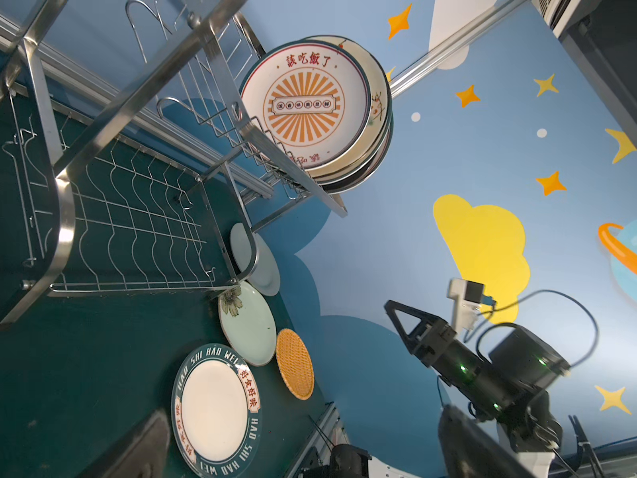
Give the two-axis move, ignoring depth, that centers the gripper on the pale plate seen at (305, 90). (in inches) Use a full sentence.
Aligning the claw with the pale plate seen at (305, 90) in the tool frame takes 0.1 inches to the right and 4.6 inches up.
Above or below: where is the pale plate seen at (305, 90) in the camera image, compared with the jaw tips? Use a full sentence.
In the camera image, the pale plate seen at (305, 90) is above the jaw tips.
